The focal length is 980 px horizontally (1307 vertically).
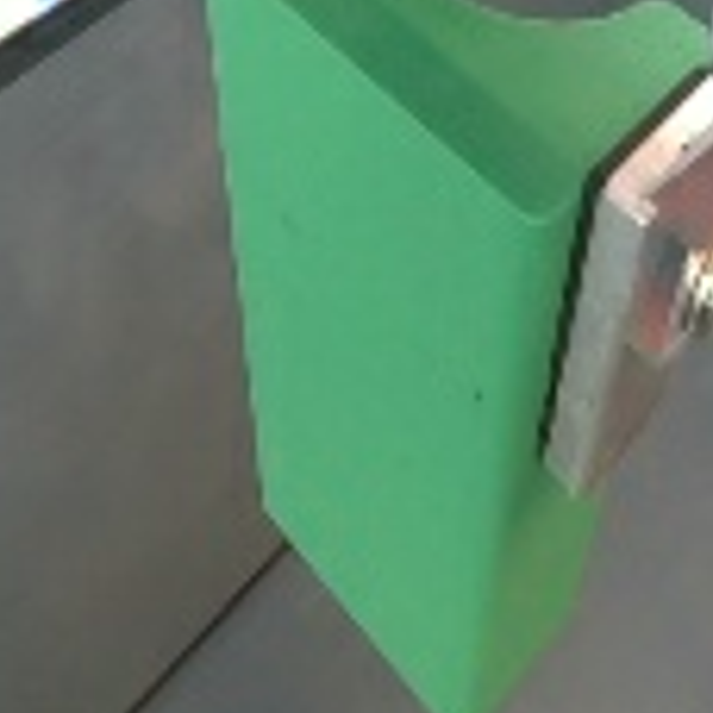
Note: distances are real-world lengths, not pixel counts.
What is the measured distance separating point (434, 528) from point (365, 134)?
53 millimetres

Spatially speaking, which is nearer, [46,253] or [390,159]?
[390,159]

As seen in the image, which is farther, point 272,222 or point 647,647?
point 647,647

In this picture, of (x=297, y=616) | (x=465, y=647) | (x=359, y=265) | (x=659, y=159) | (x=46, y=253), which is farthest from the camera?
(x=297, y=616)

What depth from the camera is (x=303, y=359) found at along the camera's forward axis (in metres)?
0.170

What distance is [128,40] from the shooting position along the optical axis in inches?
18.45

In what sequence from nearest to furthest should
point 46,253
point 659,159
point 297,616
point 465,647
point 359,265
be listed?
point 659,159 → point 359,265 → point 465,647 → point 46,253 → point 297,616

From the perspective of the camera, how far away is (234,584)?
1.572ft

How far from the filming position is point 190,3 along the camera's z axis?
1.598 feet

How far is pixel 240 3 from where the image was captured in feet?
0.455

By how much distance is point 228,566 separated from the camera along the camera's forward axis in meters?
0.479

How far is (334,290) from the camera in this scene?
151 mm

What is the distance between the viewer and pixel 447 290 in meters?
0.127

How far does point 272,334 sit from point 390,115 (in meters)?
0.060

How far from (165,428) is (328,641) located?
11.0 cm

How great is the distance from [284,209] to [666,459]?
0.418m

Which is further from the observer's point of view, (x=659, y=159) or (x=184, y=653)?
(x=184, y=653)

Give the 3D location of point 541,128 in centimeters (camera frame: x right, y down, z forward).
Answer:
(2.2, -2.0, 11.7)

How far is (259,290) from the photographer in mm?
172

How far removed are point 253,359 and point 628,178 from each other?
0.300ft

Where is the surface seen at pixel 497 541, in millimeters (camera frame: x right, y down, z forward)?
(21, 21, 148)

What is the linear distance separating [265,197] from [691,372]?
454 millimetres

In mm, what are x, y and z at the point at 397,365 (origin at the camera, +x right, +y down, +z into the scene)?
(6, 1, 145)
